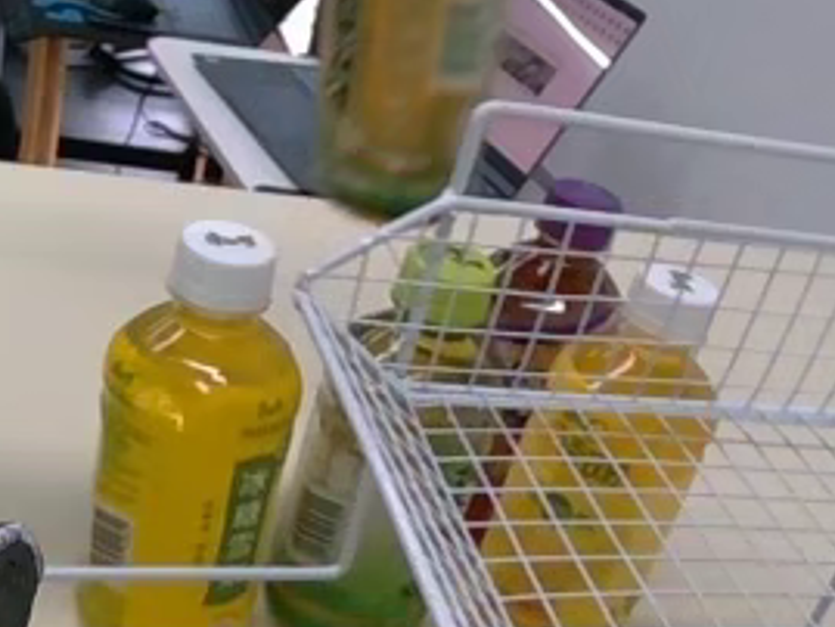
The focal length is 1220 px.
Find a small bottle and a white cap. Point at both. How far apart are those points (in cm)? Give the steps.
Small bottle: pixel (442, 290), depth ≈ 35.1 cm
White cap: pixel (221, 271), depth ≈ 37.5 cm
Difference across the image ≈ 6.7 cm
Depth difference = 37.5 - 35.1 = 2.4 cm
Distance = √(difference across the image² + depth difference²) = √(6.7² + 2.4²) = 7.1 cm
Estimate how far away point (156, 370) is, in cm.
38.4
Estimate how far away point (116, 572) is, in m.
0.369
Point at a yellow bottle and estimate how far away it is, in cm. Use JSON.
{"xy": [203, 380], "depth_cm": 38.2}
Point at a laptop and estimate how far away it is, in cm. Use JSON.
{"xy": [566, 32], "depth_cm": 119.0}
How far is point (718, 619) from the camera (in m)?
0.525
